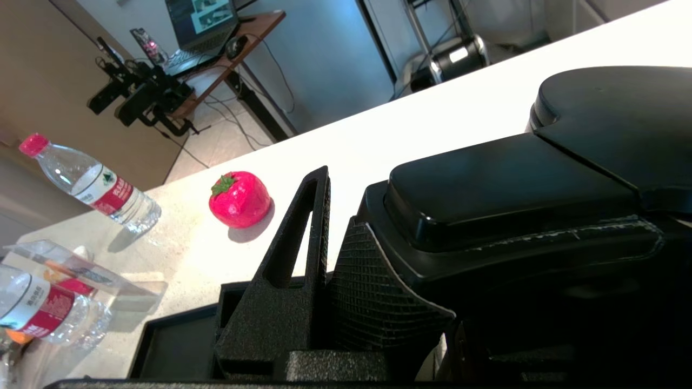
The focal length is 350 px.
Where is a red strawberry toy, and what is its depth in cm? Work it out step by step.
Position in the image: (239, 200)
Opposite edges: (217, 180), (262, 219)
Apparent size = √((262 − 217)² + (219 − 180)²) = 60 px
True size ≈ 8.0 cm
Depth = focal length × true size ÷ apparent size = 350 × 8.0 ÷ 60 = 46.7 cm
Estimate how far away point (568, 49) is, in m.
0.417
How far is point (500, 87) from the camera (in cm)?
42.7
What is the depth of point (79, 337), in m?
0.471
